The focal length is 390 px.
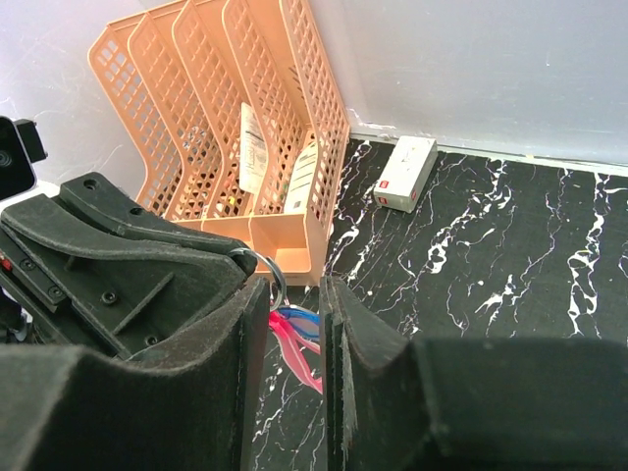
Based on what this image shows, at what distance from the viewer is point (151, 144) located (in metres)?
0.676

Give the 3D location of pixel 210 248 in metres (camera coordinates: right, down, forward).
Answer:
(-0.044, 0.004, 0.162)

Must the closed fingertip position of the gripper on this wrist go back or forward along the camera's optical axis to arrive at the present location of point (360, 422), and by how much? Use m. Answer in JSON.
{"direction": "back", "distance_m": 0.091}

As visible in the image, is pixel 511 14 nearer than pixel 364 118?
Yes

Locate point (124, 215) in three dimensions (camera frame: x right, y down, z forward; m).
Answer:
(-0.096, -0.012, 0.194)

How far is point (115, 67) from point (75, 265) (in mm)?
559

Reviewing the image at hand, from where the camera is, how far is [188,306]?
6.84 inches

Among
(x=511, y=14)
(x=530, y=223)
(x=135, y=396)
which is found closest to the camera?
(x=135, y=396)

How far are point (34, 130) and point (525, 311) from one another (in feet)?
1.543

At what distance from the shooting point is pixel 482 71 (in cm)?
49.2

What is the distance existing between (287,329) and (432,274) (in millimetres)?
362

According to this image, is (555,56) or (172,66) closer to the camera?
(555,56)

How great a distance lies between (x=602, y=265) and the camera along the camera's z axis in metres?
0.427

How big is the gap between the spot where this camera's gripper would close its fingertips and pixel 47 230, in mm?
119

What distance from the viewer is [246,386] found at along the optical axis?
0.092 meters

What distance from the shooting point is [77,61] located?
24.70 inches

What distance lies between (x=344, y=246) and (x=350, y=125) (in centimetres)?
24.8

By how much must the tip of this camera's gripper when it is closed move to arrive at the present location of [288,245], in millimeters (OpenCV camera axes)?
(-31, -7, 432)

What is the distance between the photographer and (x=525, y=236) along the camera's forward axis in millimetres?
475

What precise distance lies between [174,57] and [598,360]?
2.315 ft

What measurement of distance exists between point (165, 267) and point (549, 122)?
525mm

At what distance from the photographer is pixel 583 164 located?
1.638 feet

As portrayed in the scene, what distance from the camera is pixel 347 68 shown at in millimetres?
599

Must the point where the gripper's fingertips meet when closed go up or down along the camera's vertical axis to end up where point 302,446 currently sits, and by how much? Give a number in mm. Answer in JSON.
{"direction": "down", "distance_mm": 218}

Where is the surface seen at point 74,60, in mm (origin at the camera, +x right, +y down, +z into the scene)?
(-393, -292, 623)

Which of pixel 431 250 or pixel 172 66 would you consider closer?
pixel 431 250

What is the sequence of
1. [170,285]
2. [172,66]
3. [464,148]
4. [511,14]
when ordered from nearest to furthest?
[170,285] < [511,14] < [464,148] < [172,66]
